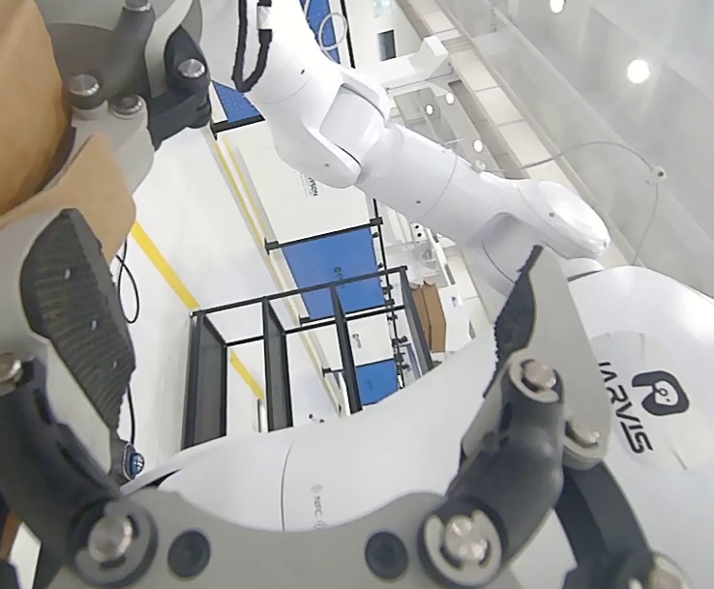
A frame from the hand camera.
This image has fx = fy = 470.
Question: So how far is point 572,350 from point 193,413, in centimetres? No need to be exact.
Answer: The distance is about 218 centimetres.

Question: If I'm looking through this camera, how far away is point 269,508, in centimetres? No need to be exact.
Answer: Depth: 44 centimetres.

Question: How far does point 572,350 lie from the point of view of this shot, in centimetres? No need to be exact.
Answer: Estimated at 10 centimetres.

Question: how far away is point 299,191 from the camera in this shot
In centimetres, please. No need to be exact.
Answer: The depth is 371 centimetres.

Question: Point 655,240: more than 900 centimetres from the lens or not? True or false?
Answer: false

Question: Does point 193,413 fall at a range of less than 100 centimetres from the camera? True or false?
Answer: false

